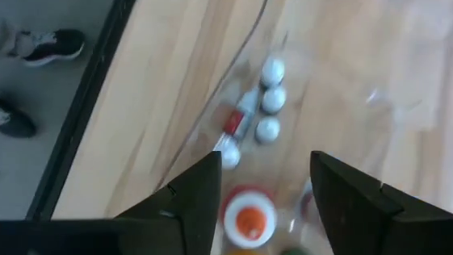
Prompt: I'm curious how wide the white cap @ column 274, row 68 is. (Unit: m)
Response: 0.018 m

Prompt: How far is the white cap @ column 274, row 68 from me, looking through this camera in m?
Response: 0.208 m

